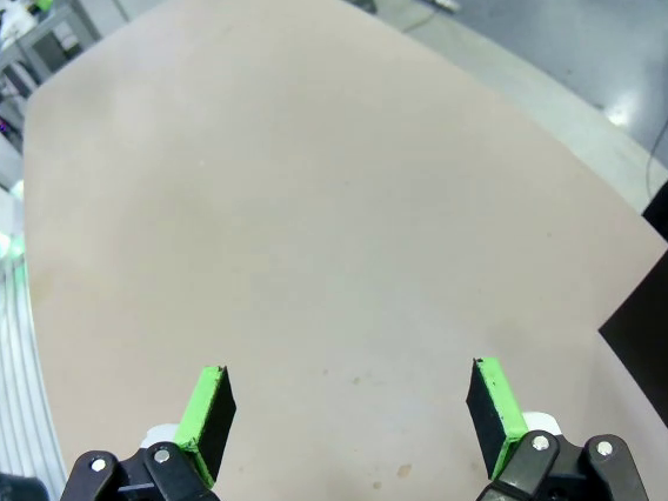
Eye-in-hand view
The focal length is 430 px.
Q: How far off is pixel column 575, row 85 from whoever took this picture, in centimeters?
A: It's about 165.0 cm away.
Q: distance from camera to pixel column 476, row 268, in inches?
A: I'd estimate 13.8 in.
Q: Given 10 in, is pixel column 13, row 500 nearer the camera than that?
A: no
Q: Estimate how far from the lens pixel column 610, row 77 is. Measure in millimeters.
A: 1641 mm from the camera.
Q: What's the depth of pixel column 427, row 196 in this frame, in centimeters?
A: Estimated at 39.7 cm.
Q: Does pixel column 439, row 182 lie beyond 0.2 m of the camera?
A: yes
